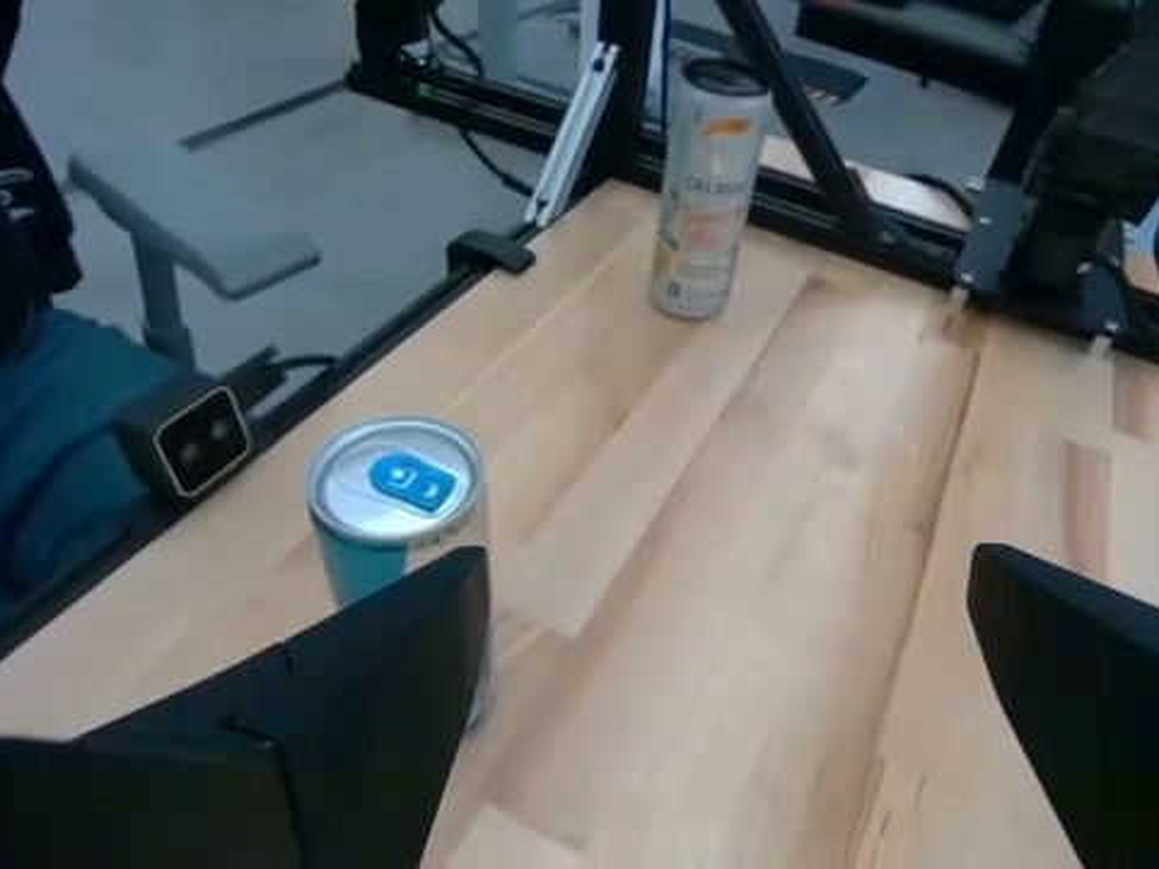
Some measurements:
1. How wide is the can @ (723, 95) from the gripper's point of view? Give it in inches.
2.2 in
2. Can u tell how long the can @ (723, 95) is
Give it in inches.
6.3 in
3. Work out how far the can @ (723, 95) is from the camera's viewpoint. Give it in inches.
17.0 in
